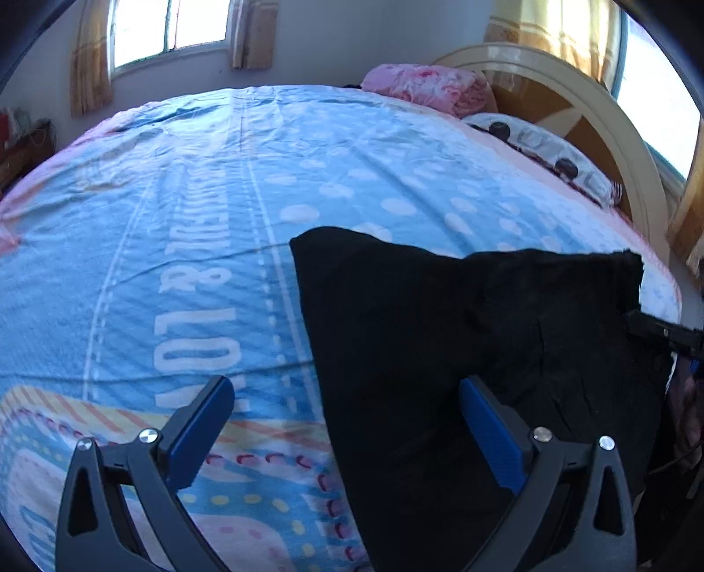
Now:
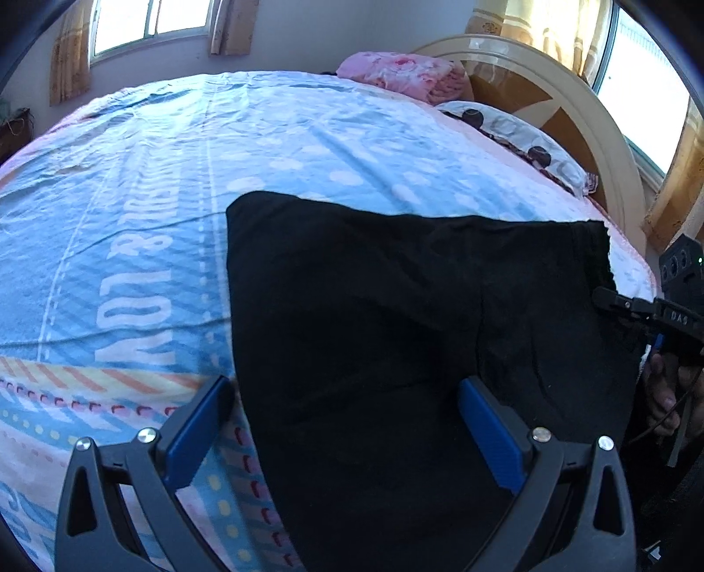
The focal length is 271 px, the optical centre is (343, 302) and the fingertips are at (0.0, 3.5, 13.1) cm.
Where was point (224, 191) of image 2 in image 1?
[278, 220]
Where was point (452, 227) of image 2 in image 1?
[512, 263]
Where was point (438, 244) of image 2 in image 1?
[500, 281]
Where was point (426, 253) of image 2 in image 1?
[490, 291]
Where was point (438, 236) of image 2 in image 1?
[499, 273]
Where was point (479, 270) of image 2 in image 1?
[536, 305]
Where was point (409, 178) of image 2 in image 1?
[457, 205]
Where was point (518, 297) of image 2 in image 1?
[566, 326]
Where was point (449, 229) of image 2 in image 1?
[509, 266]
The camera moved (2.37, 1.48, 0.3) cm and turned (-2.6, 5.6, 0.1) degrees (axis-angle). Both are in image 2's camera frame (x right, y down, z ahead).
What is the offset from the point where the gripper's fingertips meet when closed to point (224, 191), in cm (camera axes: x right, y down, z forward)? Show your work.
Same point in image 1: (278, 220)
Lens distortion: too large to triangulate
Depth ≈ 18.0 cm
Right of the camera ≈ -9.1 cm
Down from the camera ≈ -8.5 cm
Offset = (right, down, depth) − fingertips = (-9.1, -8.5, 18.0) − (0.0, 3.5, 13.1) = (-9.1, -12.0, 4.9) cm
Would the fingertips close on that exact spot? no
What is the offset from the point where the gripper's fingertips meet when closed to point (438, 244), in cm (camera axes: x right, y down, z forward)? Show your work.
Same point in image 1: (500, 281)
Lens distortion: too large to triangulate
Depth ≈ 14.2 cm
Right of the camera ≈ 5.3 cm
Down from the camera ≈ -3.2 cm
Offset = (right, down, depth) − fingertips = (5.3, -3.2, 14.2) − (0.0, 3.5, 13.1) = (5.3, -6.7, 1.1) cm
Would the fingertips close on that exact spot? no
